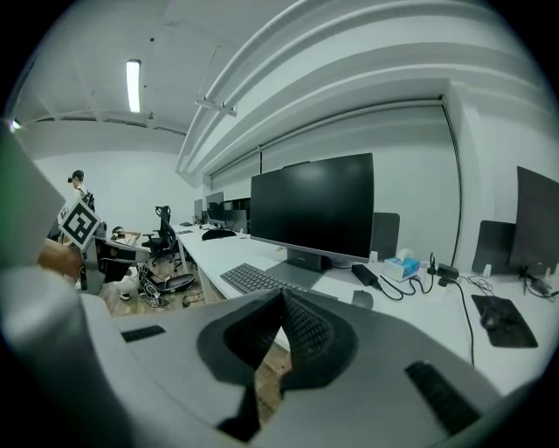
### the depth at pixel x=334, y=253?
40.3 centimeters

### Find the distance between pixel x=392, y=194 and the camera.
69.2 centimeters

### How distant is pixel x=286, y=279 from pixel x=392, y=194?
82.6 centimeters

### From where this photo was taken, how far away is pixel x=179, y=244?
165.2 centimeters

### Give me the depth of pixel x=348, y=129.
82.9 centimeters

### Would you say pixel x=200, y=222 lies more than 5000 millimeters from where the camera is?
no

